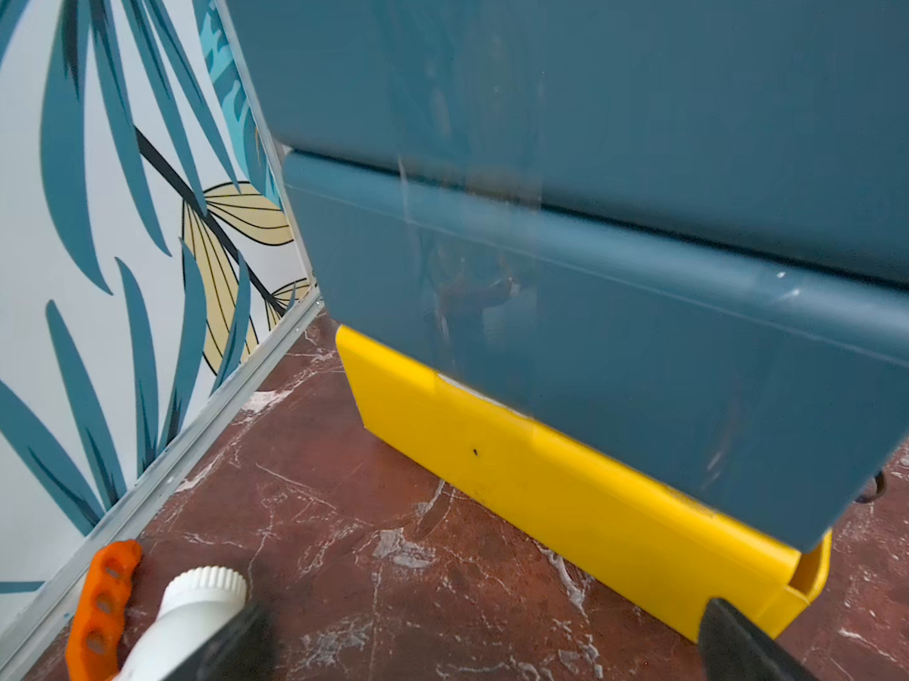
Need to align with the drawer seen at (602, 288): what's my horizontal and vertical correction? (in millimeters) Before approaching the drawer seen at (602, 288), the arm must first move 30 mm right and 57 mm up.
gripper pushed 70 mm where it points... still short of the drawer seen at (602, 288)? no
